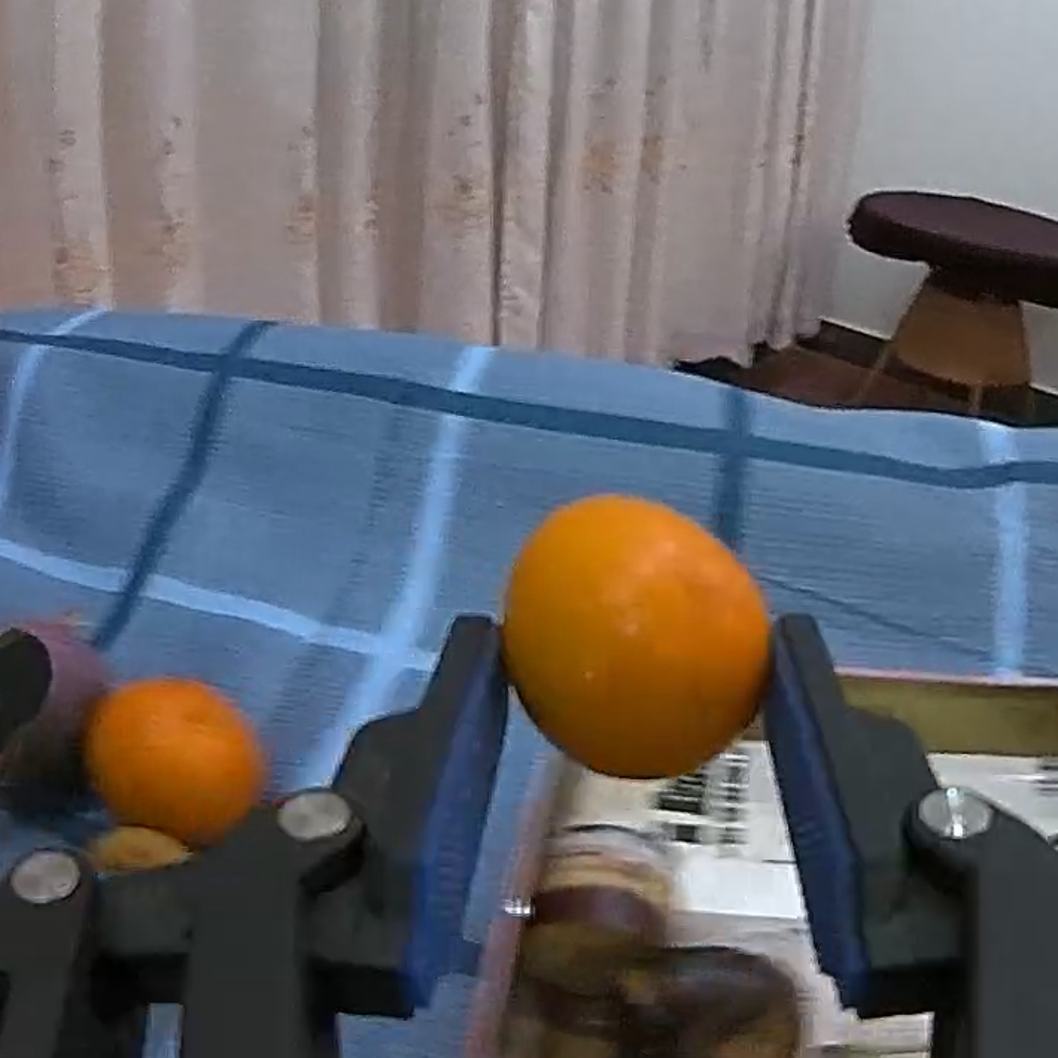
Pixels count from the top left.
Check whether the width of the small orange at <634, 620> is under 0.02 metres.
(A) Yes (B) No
B
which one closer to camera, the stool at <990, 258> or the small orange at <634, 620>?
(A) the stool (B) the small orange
B
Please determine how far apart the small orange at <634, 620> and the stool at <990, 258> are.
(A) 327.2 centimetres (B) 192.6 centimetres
B
